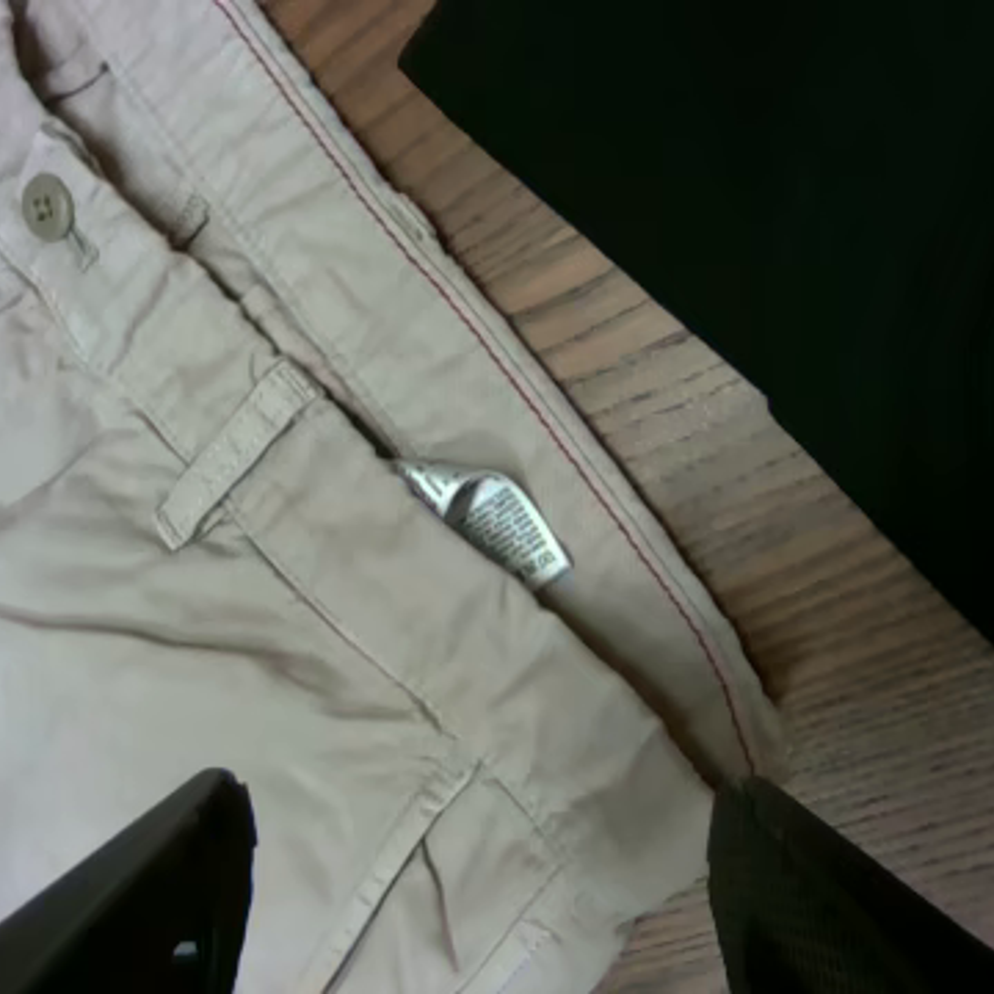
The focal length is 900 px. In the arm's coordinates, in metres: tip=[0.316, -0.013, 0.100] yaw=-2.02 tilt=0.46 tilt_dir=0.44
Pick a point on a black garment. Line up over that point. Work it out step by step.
Black garment: at (992, 211)
Where the gripper would land: (658, 590)
Error right in the picture ≈ 0.056 m
Error up in the picture ≈ 0.075 m
Picture right, in the arm's axes = (cos(yaw), sin(yaw)) = (cos(-2.02), sin(-2.02)) = (-0.434, -0.901)
Picture up, in the arm's axes = (-sin(yaw), cos(yaw)) = (0.901, -0.434)
Move = error right × picture right + error up × picture up = 0.056 × (-0.434, -0.901) + 0.075 × (0.901, -0.434) = (0.043, -0.083) m
Target = tip + move = (0.316, -0.013) + (0.043, -0.083) = (0.359, -0.096) m
Distance to move = √(0.043² + (-0.083)²) = 0.093 m
Lined up before the move (within 0.02 m)? 0.093 ≥ 0.02, so no
